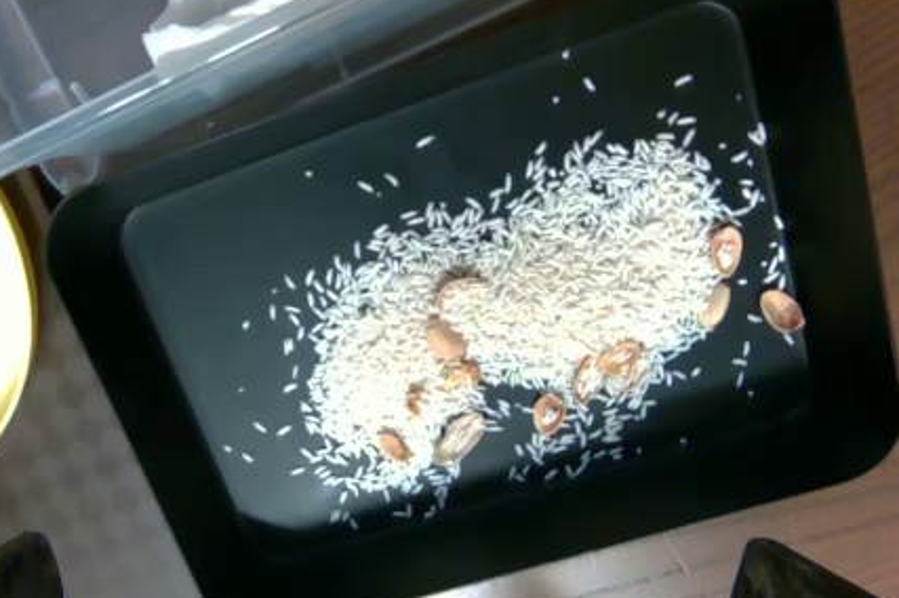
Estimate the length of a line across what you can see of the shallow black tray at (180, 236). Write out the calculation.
Actual size ≈ 27.9 cm
Opposite edges: (110, 394), (864, 189)
Size in the image = sqrt((864 - 110)^2 + (394 - 189)^2) = 781 px
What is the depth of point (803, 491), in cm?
25.8
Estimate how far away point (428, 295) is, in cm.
27.5
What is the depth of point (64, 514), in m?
0.310
